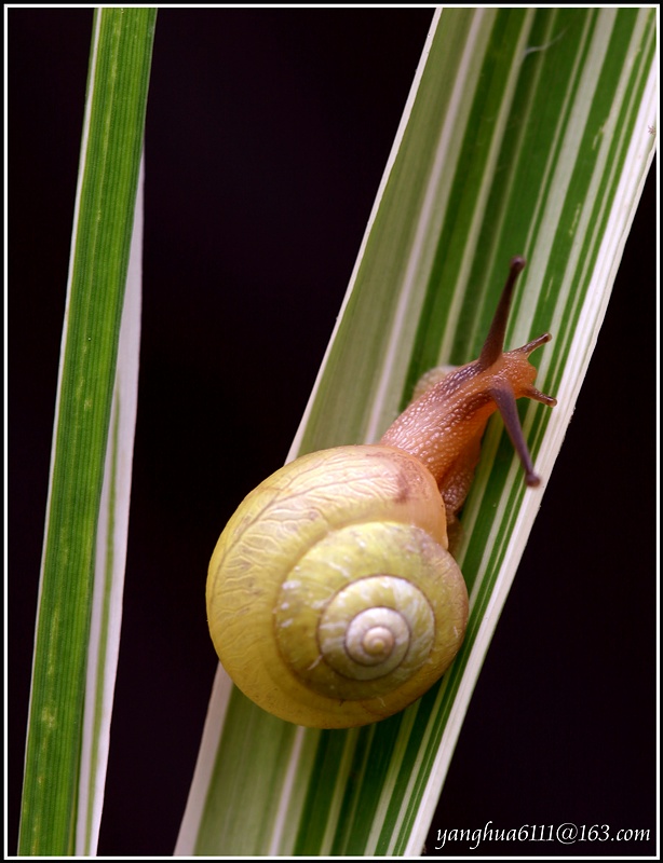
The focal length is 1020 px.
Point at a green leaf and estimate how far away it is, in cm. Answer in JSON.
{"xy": [91, 455], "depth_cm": 7.3}
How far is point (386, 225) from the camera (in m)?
0.080
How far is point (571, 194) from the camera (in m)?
0.077
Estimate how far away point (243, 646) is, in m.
0.074
